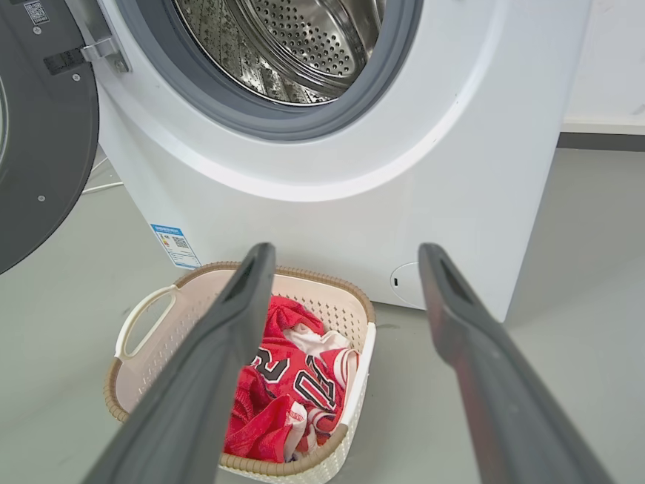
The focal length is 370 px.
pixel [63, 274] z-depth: 33.7 inches
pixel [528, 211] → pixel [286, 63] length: 23.0 inches
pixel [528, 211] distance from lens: 15.5 inches
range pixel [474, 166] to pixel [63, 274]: 35.7 inches
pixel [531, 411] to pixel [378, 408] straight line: 19.5 inches
